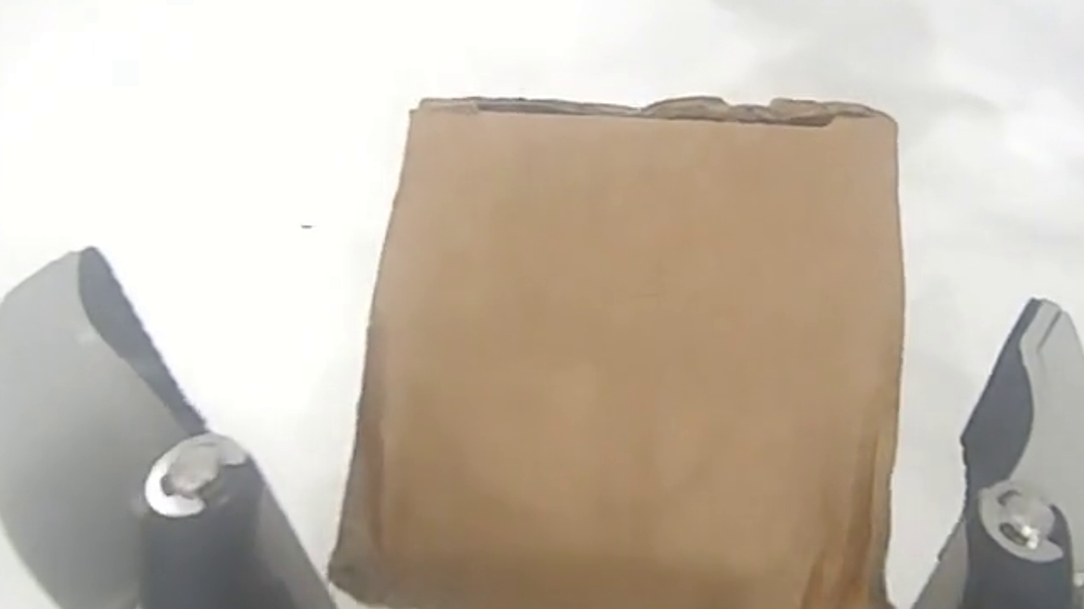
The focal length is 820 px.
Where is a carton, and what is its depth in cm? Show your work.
Position in the image: (630, 382)
Edges: (364, 363), (900, 383)
Apparent size = √((900 − 364)² + (383 − 363)²) = 536 px
Actual size ≈ 7.9 cm
Depth = focal length × actual size / apparent size = 820 × 7.9 / 536 = 12.1 cm
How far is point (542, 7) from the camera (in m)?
0.26
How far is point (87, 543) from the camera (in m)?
0.08
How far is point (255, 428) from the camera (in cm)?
20.8
